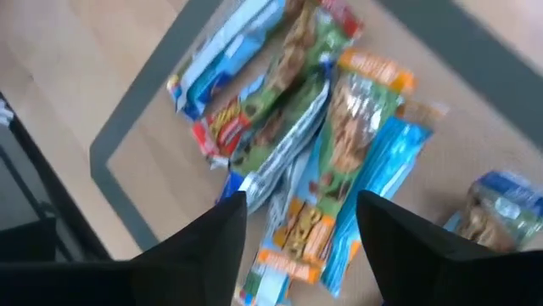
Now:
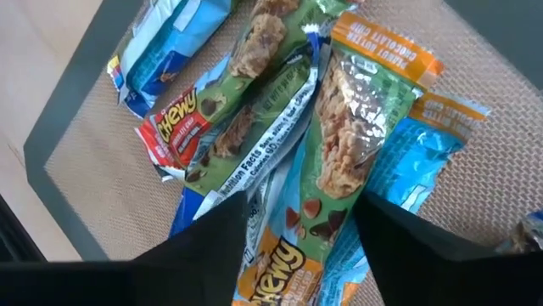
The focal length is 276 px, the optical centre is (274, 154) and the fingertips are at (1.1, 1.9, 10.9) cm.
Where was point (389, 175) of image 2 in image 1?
[383, 157]
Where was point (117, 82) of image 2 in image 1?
[175, 94]
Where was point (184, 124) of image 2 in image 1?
[230, 124]
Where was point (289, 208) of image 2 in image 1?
[310, 181]
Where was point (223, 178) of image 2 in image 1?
[260, 162]
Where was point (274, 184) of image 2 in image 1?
[297, 166]
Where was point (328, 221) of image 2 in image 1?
[339, 188]
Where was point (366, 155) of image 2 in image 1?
[365, 143]
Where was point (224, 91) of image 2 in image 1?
[262, 99]
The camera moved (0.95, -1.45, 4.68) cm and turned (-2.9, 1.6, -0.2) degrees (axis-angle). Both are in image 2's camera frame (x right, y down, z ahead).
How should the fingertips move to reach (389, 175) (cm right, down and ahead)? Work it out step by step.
In image 1: (383, 157)
Lens distortion: small
Corrected for the turn = (383, 157) rotated by (2.9, -1.6, 0.2) degrees = (374, 143)
Disparity in y = 143 − 175 = -32 px
Pixels from centre = 143 − 154 = -11 px
Depth = (focal length × move down − pixels from centre × move ahead) ÷ disparity = (276 × (-1.45) − (-11) × 4.68) ÷ (-32) = (-400.2 − (-51.48)) ÷ (-32) = -348.72 ÷ (-32) = 10.9 cm
Right of the camera = (x − centre x) × depth ÷ focal length = (389 − 274) × 10.9 ÷ 276 = 4.5 cm
Down from the camera = (y − centre y) × depth ÷ focal length = (175 − 154) × 10.9 ÷ 276 = 0.8 cm
From the fingertips = (right, down, depth) − fingertips = (4.5, 0.8, 10.9) − (1.1, 1.9, 10.9) = (3.4, -1.1, 0.0) cm
If I closed now, would that point be between the fingertips? maybe
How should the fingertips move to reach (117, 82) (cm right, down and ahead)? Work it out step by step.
In image 1: (175, 94)
Lens distortion: small
Corrected for the turn = (175, 94) rotated by (2.9, -1.6, 0.2) degrees = (165, 78)
Disparity in x = 165 − 117 = 48 px
Pixels from centre = 165 − 274 = -109 px
Depth = (focal length × move right − pixels from centre × move ahead) ÷ disparity = (276 × 0.95 − (-109) × 4.68) ÷ 48 = (262.2 − (-510.12)) ÷ 48 = 772.32 ÷ 48 = 16.1 cm
Right of the camera = (x − centre x) × depth ÷ focal length = (117 − 274) × 16.1 ÷ 276 = -9.2 cm
Down from the camera = (y − centre y) × depth ÷ focal length = (82 − 154) × 16.1 ÷ 276 = -4.2 cm
From the fingertips = (right, down, depth) − fingertips = (-9.2, -4.2, 16.1) − (1.1, 1.9, 10.9) = (-10.3, -6.1, 5.2) cm
If I closed now, would that point be between the fingertips? no
